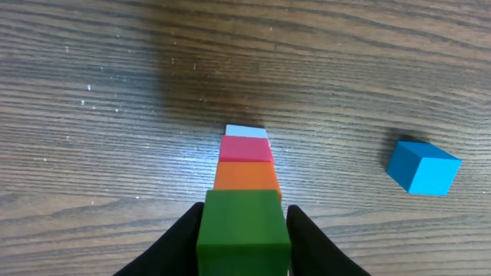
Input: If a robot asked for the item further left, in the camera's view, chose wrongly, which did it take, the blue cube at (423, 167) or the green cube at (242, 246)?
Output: The blue cube
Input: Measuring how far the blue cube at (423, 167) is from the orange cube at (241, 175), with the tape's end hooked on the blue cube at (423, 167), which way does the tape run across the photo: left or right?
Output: Left
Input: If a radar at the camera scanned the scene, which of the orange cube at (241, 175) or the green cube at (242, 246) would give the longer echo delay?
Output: The orange cube
